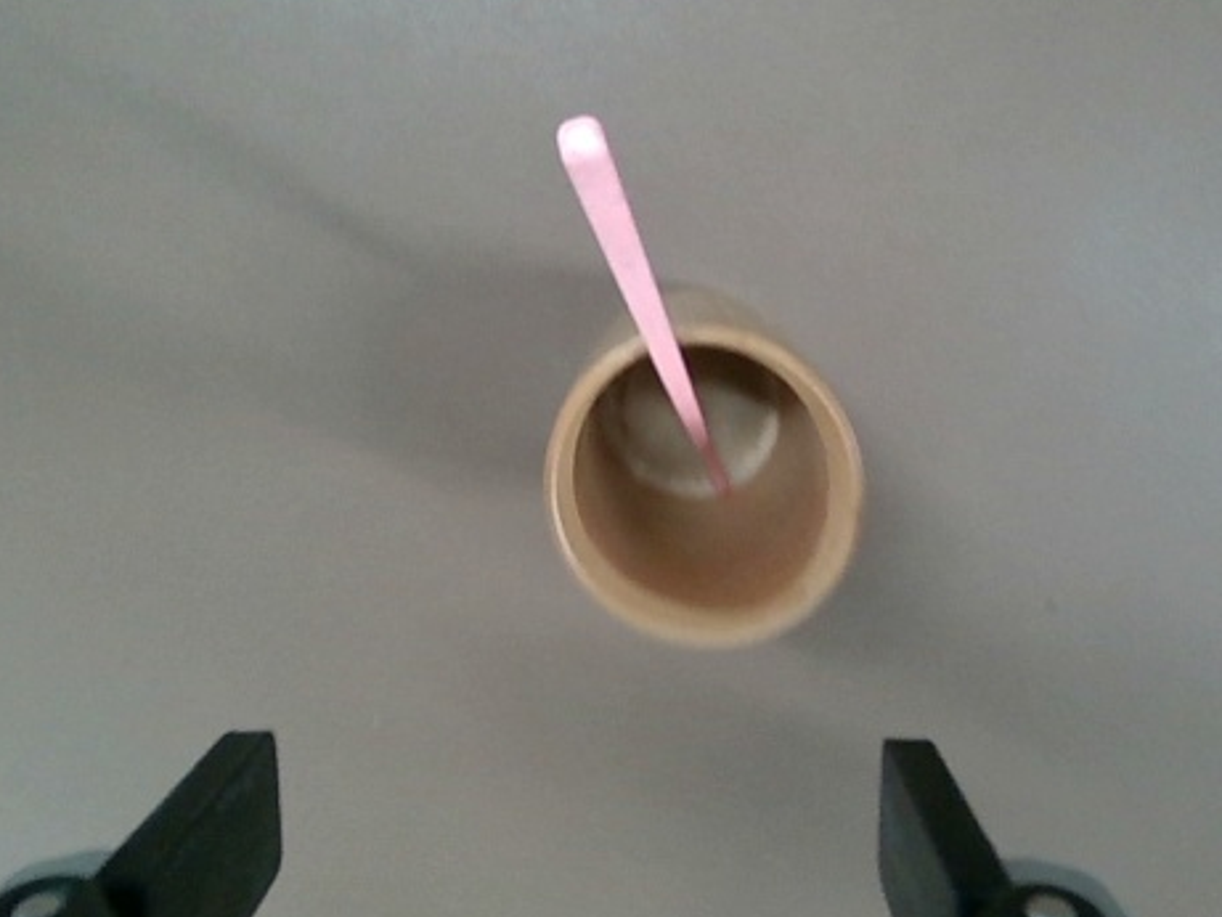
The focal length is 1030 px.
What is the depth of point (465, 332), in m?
0.38
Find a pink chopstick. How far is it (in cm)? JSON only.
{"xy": [581, 144], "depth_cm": 16.5}
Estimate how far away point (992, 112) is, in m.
0.36
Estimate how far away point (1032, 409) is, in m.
0.38
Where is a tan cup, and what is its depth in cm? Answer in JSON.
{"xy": [698, 568], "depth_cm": 30.7}
